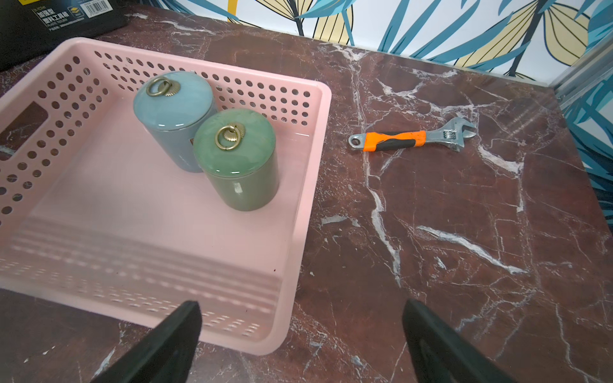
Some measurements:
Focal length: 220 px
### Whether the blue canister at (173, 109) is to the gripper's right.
No.

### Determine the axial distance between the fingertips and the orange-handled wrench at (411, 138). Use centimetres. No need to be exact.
Estimated 25 cm.

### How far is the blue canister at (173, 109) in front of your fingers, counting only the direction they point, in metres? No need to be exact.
0.16 m from the fingertips.

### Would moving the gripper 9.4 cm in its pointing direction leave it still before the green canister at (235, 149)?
Yes.

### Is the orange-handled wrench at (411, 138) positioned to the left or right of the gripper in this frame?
Hmm, right.

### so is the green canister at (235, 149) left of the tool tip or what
Yes.

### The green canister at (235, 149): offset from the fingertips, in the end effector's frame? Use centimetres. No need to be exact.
The gripper should go 6 cm left, 3 cm up and 13 cm forward.

